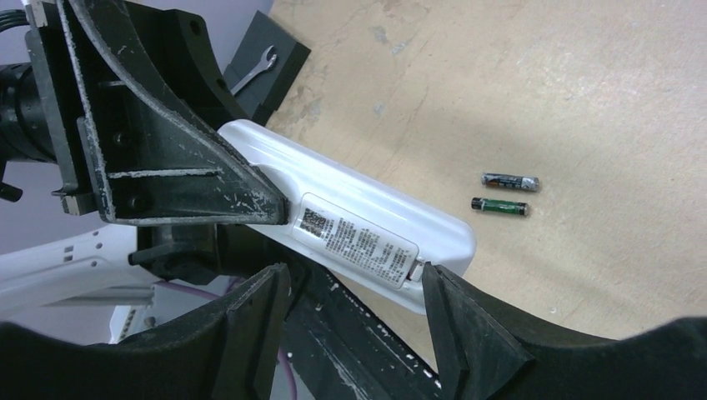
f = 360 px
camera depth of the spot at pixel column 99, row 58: 150 millimetres
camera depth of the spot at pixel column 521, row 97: 290 millimetres
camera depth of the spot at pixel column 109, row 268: 355 millimetres
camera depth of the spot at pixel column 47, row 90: 151 millimetres
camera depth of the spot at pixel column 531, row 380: 61 millimetres
